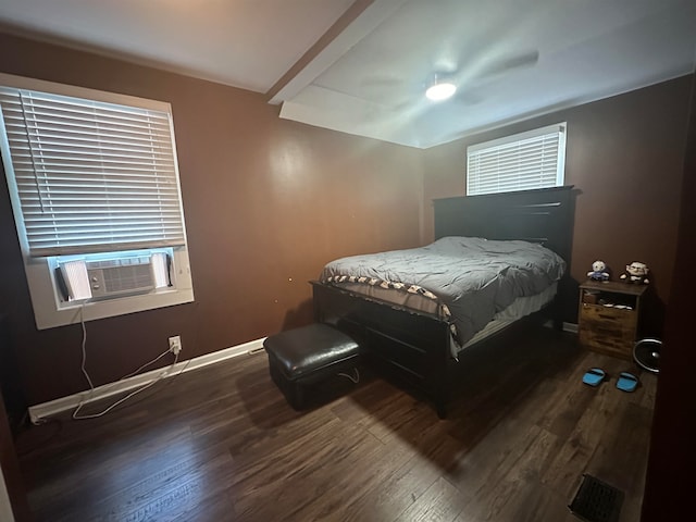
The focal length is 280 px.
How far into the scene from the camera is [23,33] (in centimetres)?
176

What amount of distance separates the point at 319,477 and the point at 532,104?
387 centimetres

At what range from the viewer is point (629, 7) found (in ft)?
5.54

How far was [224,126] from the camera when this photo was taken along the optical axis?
2537 millimetres

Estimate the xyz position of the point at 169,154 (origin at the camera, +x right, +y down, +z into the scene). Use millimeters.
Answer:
(-1492, -884, 2311)

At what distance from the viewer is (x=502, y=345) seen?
7.43 ft

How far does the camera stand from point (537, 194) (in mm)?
3135

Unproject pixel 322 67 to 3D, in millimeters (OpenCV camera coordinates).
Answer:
(-201, -1521, 2184)

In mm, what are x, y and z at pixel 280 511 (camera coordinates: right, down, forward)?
(-305, 1126, 1245)

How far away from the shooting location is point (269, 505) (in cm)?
128

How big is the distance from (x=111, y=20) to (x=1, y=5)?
0.51 m

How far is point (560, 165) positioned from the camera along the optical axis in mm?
3037

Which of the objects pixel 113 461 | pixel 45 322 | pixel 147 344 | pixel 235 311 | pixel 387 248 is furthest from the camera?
pixel 387 248

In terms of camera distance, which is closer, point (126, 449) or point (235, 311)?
point (126, 449)

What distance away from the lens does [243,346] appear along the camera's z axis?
9.12 feet

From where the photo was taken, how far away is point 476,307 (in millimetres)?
1793

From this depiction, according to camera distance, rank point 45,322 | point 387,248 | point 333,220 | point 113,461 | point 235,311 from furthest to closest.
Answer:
point 387,248 → point 333,220 → point 235,311 → point 45,322 → point 113,461

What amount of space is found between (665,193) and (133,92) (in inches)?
177

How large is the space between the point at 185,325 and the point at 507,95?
3.81 m

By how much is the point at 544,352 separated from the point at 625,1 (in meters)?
2.57

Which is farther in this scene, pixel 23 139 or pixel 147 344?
pixel 147 344

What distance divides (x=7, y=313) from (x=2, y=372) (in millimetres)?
375

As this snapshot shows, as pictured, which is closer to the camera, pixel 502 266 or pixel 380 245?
pixel 502 266
